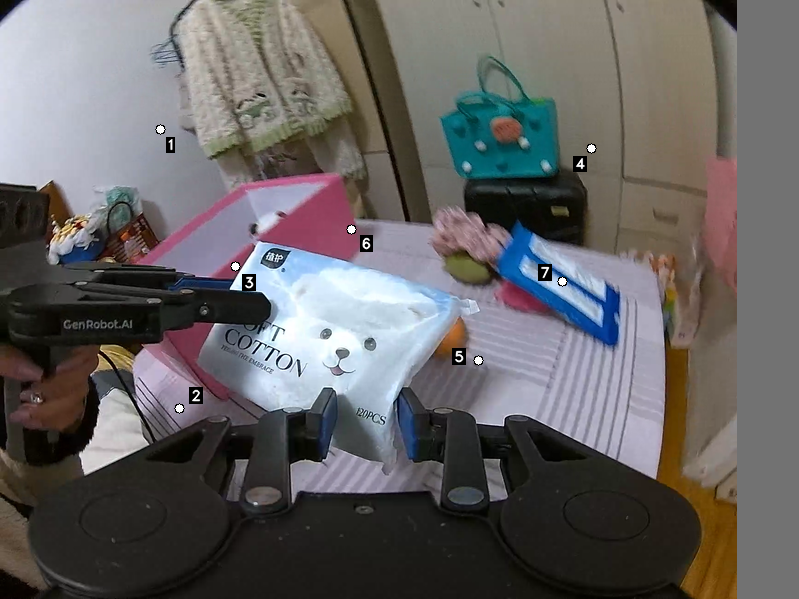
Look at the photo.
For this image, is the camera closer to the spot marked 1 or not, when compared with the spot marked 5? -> Nope
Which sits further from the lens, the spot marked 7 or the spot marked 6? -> The spot marked 6
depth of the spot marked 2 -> About 322 mm
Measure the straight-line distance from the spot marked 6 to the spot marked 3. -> About 191 mm
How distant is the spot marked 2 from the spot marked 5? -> About 304 mm
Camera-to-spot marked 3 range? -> About 302 mm
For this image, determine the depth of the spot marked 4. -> About 767 mm
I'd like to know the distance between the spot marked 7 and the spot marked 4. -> About 864 mm
